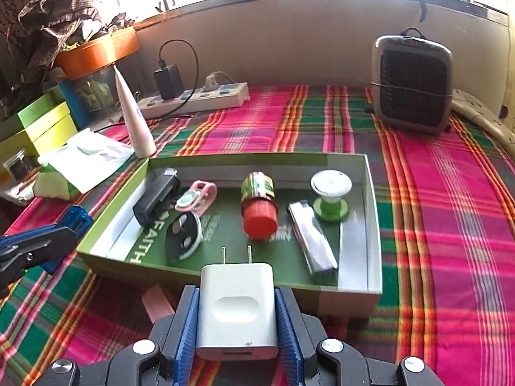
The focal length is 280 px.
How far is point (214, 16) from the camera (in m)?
0.507
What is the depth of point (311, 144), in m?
0.330
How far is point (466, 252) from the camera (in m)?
0.174
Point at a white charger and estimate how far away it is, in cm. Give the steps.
Pixel: (237, 312)
Endpoints: (199, 304), (274, 302)
Apparent span = √((274 − 199)² + (304 − 302)²) = 75 px
True span ≈ 3.0 cm
Depth = focal length × true span / apparent span = 280 × 3.0 / 75 = 11.2 cm
